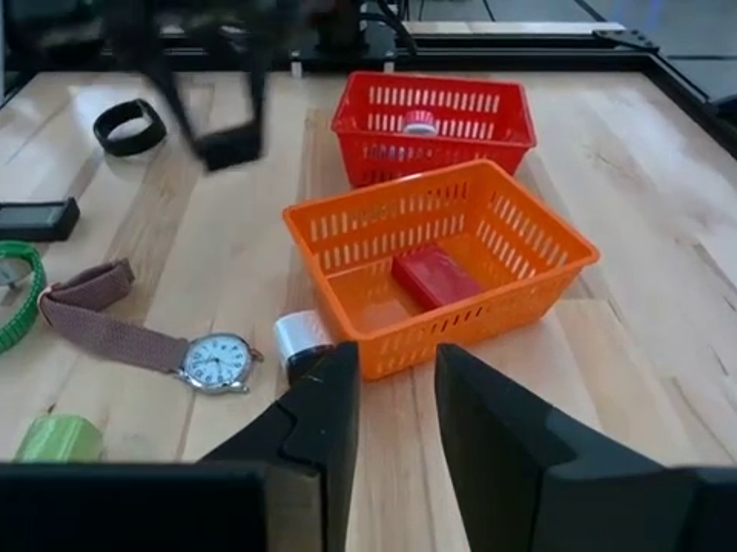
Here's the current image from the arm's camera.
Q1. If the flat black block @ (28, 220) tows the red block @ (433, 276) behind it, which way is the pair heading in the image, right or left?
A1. Left

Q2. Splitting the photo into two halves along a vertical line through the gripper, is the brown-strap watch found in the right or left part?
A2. Left

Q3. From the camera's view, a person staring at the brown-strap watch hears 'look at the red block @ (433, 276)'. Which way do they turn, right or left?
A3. Right

